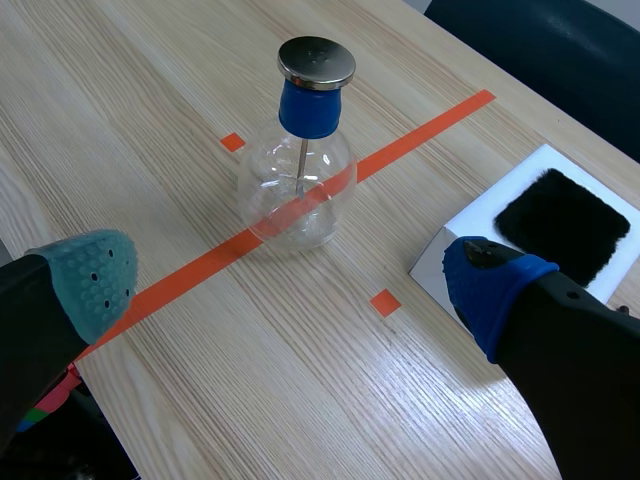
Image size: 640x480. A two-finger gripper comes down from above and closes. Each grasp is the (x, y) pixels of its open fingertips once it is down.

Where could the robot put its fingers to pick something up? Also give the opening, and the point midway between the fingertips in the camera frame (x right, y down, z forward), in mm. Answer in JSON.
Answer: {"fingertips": [[250, 108], [371, 112]], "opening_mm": 79, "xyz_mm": [-9, -82, 251]}

